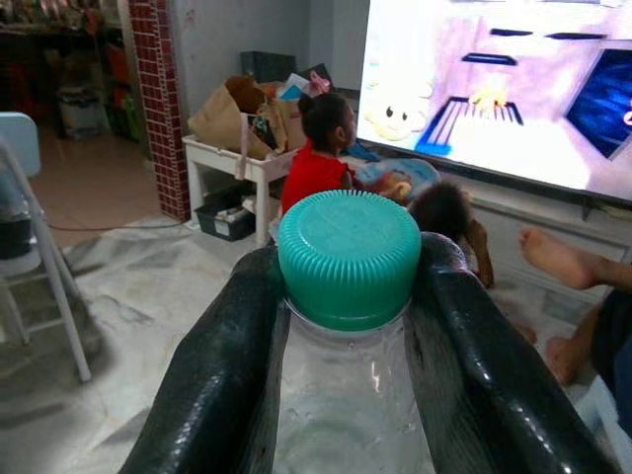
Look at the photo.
- range to the teal cap at (349, 258): 73 mm
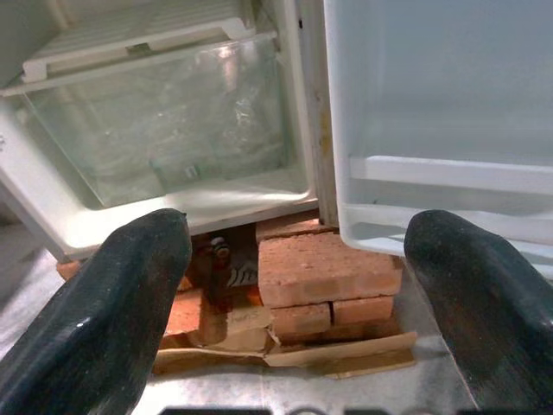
- range to the point at (247, 92): 499 mm
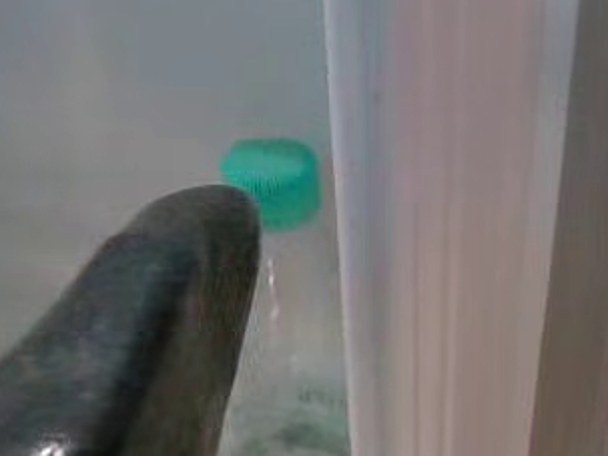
- range to the point at (123, 400): 63 mm
